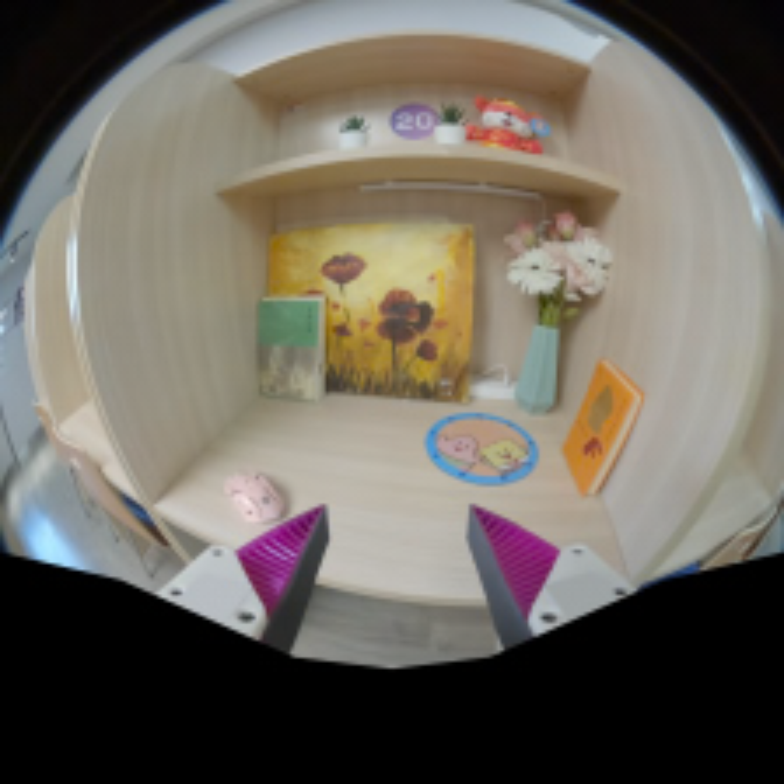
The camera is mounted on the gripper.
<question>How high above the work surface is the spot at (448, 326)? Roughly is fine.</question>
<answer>0.17 m</answer>
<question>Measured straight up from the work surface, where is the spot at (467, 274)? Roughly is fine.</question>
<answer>0.29 m</answer>
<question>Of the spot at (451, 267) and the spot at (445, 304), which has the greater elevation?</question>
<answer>the spot at (451, 267)</answer>
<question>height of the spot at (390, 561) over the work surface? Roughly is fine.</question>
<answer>0.00 m</answer>
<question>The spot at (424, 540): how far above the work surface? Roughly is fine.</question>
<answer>0.00 m</answer>
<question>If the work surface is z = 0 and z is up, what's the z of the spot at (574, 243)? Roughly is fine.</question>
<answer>0.38 m</answer>
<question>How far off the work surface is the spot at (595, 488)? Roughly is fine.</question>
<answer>0.02 m</answer>
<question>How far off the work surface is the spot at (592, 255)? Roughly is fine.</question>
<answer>0.37 m</answer>
